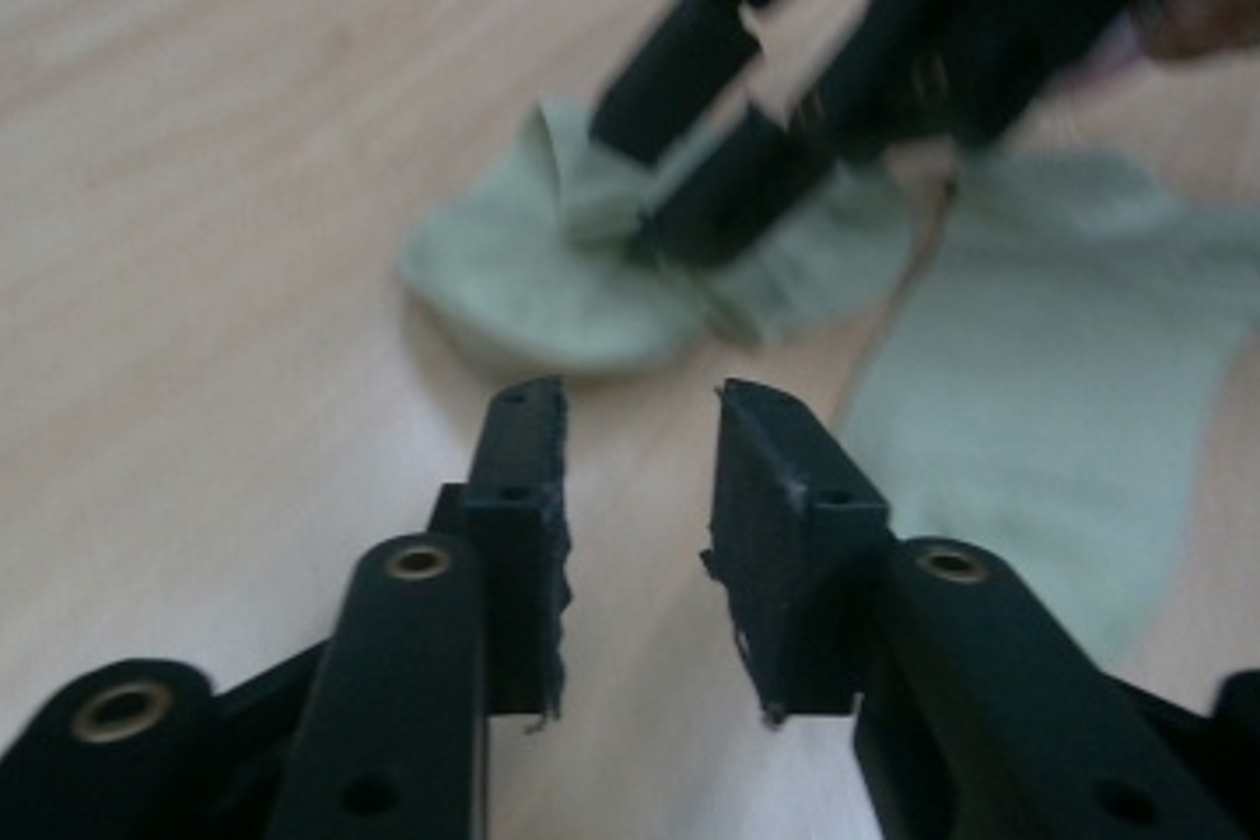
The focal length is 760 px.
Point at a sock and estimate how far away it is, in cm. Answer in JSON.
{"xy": [1097, 288], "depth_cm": 20.4}
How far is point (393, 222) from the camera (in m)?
0.20
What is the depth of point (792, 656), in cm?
8.0
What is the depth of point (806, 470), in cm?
8.2
